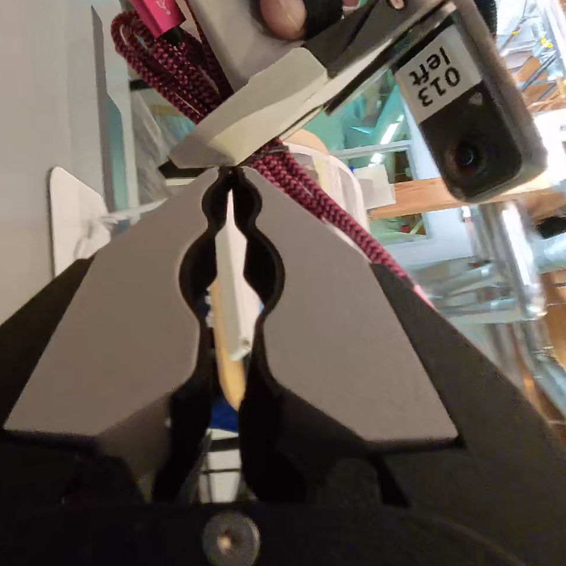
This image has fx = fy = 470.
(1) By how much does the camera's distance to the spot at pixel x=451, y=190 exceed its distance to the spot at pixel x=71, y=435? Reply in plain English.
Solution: The spot at pixel x=451, y=190 is 17.4 cm farther back.
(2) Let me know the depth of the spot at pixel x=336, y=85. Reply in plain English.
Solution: The camera is 16.5 cm from the spot at pixel x=336, y=85.
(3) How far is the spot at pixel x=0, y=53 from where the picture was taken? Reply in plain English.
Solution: Roughly 37.3 cm from the viewpoint.
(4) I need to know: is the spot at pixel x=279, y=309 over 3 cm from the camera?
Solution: Yes.
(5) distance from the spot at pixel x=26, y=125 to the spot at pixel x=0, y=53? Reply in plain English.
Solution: About 6.8 cm apart.
